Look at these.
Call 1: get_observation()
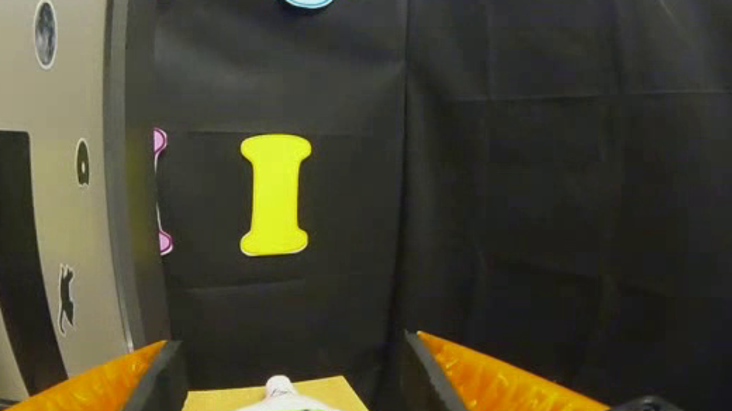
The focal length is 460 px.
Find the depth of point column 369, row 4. 114.7cm
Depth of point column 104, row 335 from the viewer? 34.6cm
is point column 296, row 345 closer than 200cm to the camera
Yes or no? yes
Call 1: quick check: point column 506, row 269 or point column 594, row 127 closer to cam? point column 594, row 127
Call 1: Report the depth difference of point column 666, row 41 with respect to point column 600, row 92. -13.7cm
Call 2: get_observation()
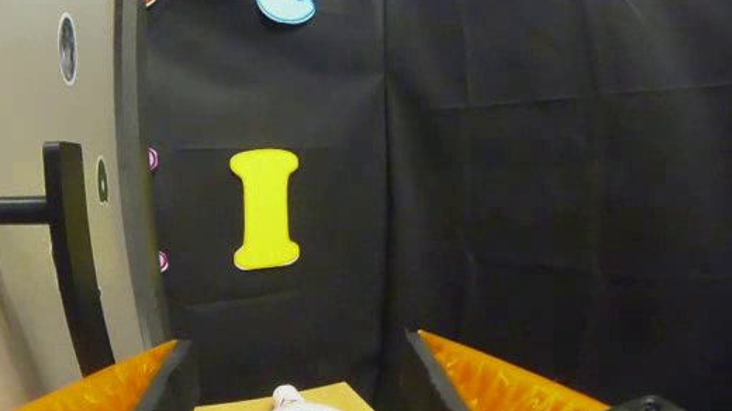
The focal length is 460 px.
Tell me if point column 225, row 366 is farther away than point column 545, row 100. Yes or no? yes
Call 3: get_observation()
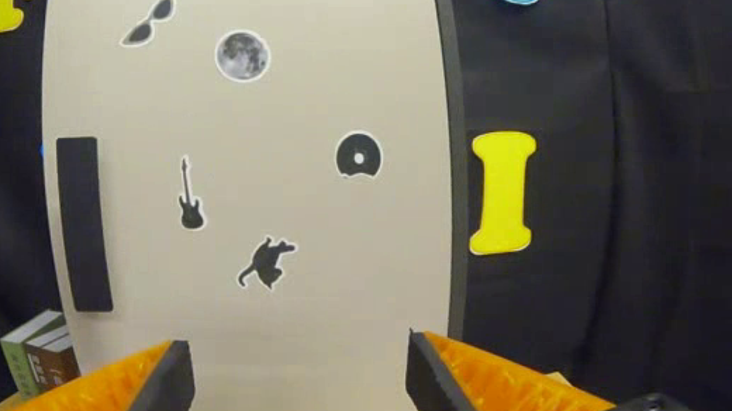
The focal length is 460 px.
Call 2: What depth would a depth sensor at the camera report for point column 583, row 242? 84.1cm
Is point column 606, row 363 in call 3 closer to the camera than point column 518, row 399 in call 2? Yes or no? no
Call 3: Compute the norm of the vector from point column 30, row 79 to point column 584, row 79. 132.1cm
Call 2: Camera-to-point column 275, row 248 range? 114.5cm
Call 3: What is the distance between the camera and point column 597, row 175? 115.6cm
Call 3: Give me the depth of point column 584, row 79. 110.8cm
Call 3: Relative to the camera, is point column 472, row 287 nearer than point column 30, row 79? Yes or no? no
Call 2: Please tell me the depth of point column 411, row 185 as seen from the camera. 123.2cm
